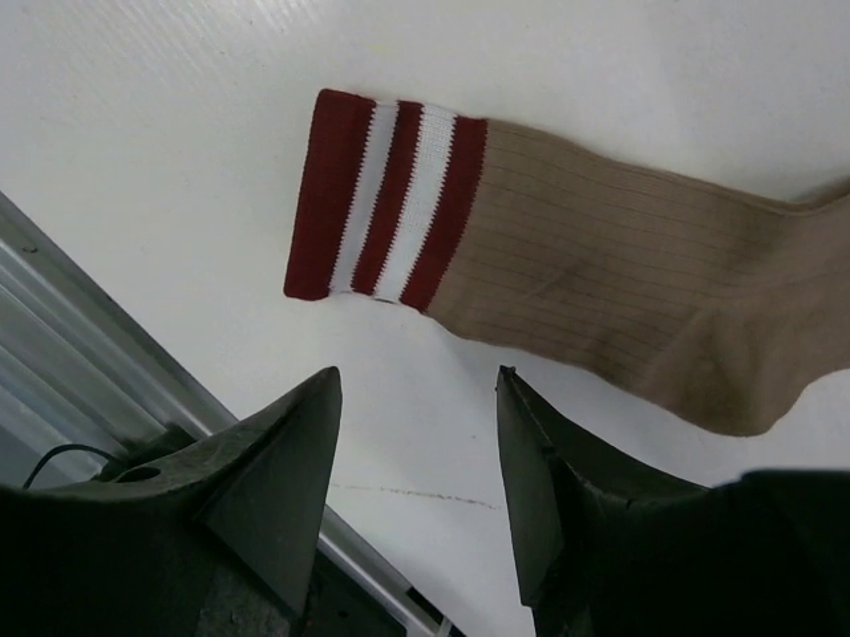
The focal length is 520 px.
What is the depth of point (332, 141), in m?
0.155
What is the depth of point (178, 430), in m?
0.249
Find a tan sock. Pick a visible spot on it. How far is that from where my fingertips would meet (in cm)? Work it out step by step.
Where the fingertips would meet: pixel (416, 380), depth ≈ 14.9 cm
Tan sock: pixel (695, 292), depth ≈ 18.3 cm
Ahead = object depth - fingertip depth = 18.3 - 14.9 = 3.4 cm
Right of the fingertips ≈ 9.7 cm
Down from the fingertips ≈ -2.7 cm
Straight-line distance = √(ahead² + right² + down²) = √(3.4² + 9.7² + (-2.7)²) = 10.6 cm
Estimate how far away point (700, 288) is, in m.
0.182
